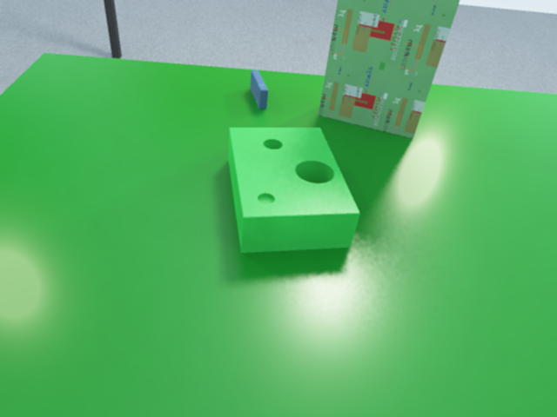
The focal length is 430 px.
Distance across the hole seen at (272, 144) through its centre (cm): 1.6
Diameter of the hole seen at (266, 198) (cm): 1.2
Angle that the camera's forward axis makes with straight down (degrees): 50
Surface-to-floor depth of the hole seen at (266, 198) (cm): 0.3
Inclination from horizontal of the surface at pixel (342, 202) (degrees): 0
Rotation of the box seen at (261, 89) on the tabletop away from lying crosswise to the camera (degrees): 76
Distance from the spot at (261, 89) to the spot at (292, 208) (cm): 20.0
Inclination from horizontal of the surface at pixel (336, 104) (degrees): 90
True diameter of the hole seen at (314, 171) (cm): 2.9
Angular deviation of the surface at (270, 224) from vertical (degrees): 0
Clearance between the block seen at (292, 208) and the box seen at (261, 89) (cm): 9.3
